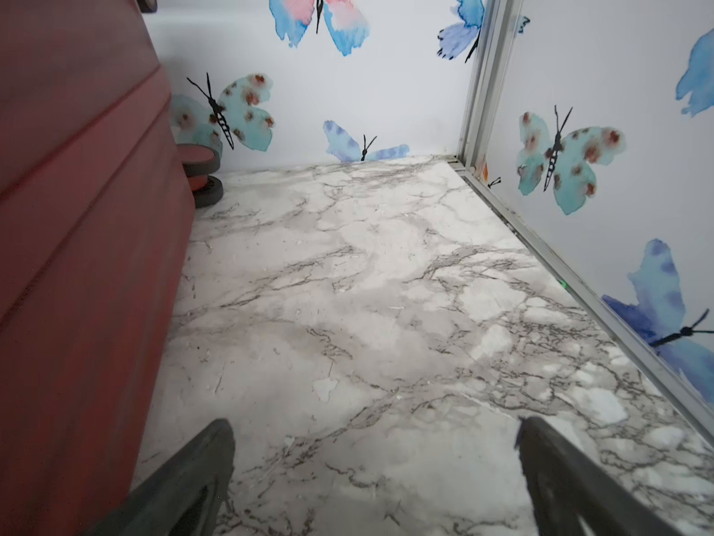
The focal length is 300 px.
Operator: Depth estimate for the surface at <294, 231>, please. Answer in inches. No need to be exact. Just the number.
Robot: 12
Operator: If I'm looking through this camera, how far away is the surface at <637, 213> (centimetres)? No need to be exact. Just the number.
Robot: 27
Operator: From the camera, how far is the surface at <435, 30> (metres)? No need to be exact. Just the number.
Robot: 0.41
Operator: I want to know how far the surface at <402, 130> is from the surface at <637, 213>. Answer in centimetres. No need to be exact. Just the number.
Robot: 31
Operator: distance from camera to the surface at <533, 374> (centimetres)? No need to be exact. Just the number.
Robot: 20
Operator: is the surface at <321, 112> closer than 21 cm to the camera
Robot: No
